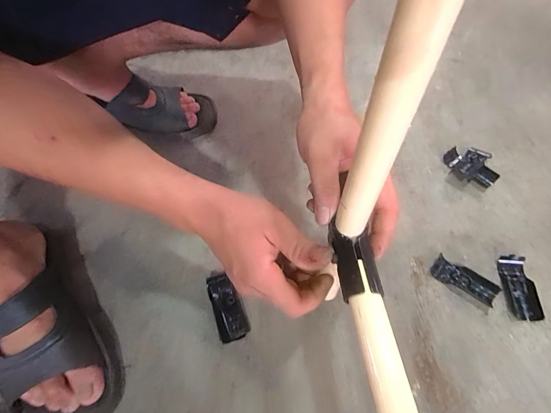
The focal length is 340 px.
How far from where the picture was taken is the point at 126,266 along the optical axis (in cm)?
46.8

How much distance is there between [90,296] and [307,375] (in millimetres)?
295

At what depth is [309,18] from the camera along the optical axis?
0.33m

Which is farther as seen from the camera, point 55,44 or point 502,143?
point 502,143

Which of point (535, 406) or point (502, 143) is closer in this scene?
point (535, 406)

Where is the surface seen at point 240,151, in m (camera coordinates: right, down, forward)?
(-0.060, -0.093, 0.574)

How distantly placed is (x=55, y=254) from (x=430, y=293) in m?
0.50

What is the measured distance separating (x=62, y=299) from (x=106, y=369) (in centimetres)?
10.1

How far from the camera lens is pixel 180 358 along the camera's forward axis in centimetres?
40.7

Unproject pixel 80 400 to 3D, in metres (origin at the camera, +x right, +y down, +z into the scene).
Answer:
(-0.213, 0.212, 0.369)

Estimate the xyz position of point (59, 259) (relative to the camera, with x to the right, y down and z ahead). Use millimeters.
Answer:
(-288, 71, 450)

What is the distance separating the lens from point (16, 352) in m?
0.38

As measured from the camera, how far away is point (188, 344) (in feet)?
1.36

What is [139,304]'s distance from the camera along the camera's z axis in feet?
1.45

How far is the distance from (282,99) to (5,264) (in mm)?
494

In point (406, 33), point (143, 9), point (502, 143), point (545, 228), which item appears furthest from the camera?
point (502, 143)

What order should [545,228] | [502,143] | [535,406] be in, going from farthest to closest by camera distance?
[502,143] → [545,228] → [535,406]

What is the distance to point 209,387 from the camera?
0.39 meters

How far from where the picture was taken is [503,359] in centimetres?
39.7

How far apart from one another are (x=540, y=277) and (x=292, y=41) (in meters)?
0.44

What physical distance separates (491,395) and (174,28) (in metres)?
0.59

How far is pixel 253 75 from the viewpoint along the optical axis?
0.69 m

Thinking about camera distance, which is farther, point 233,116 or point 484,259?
point 233,116
